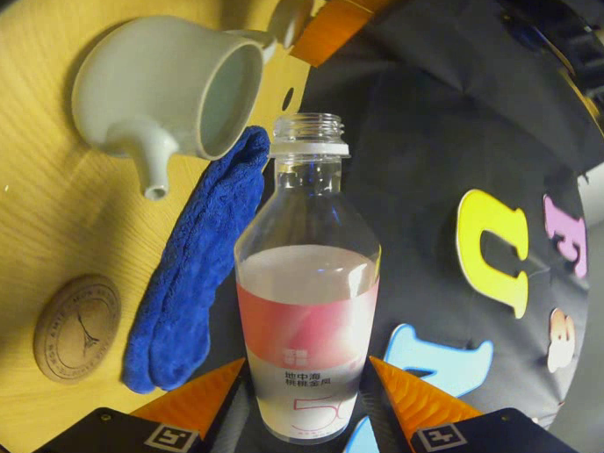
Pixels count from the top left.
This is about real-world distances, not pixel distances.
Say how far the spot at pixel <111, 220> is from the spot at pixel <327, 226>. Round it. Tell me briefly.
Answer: 0.16 m
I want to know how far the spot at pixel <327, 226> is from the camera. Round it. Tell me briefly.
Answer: Depth: 0.09 m.
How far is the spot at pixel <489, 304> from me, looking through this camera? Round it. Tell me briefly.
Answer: About 0.52 m.
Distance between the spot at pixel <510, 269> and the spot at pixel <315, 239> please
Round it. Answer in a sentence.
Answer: I'd say 0.72 m.
